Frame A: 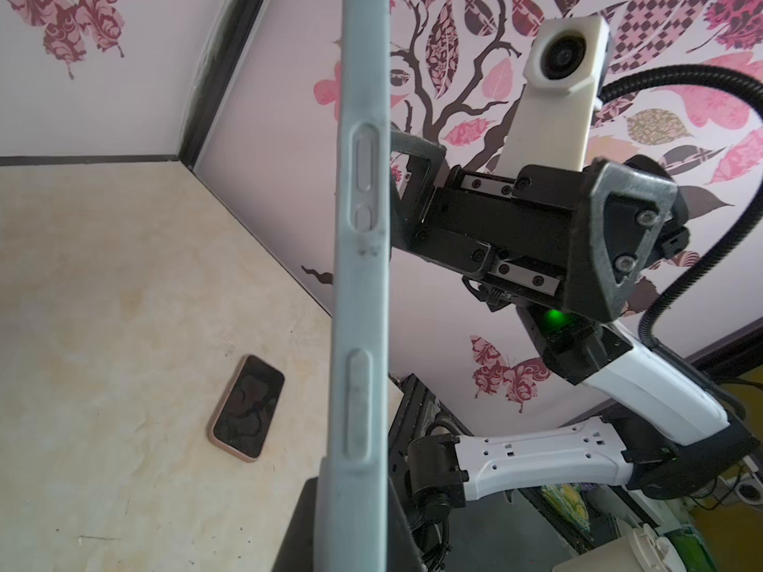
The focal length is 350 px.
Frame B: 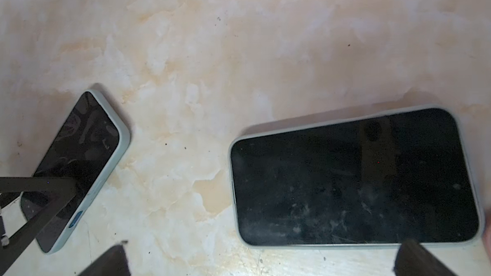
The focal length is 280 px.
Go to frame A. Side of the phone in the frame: left.
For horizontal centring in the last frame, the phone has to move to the left.
